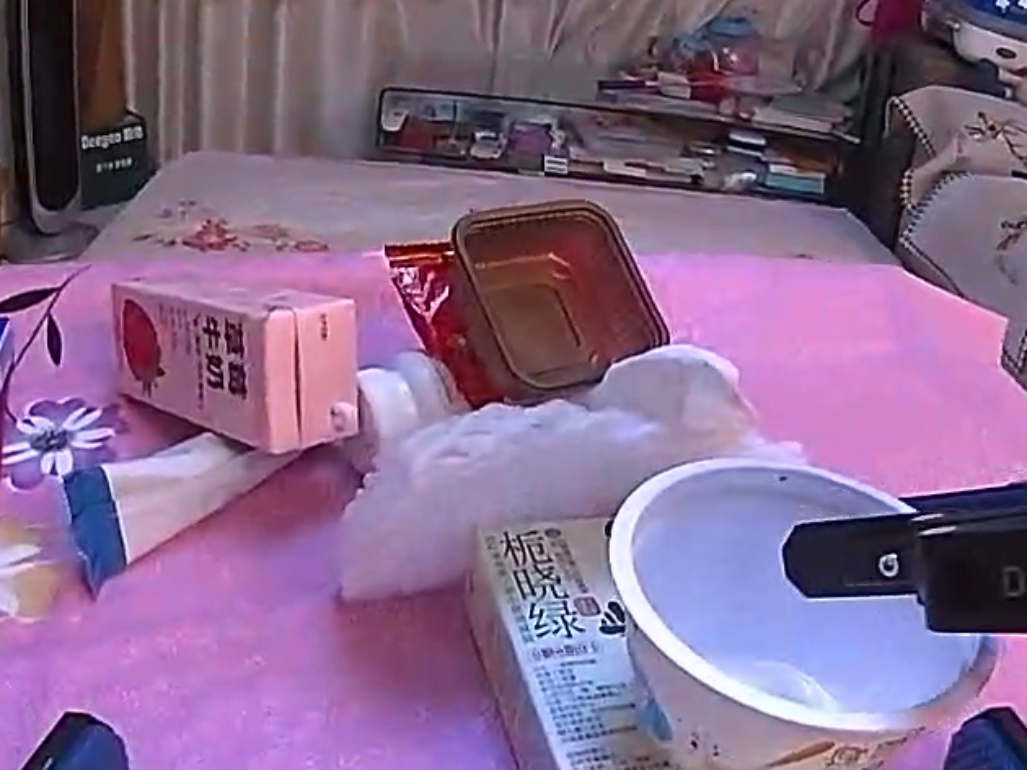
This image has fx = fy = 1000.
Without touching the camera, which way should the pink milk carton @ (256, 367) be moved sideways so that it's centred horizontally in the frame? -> right
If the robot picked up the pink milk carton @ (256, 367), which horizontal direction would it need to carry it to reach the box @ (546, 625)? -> right
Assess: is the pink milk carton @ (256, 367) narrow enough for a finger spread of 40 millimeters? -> no
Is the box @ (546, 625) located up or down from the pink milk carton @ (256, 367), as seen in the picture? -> down
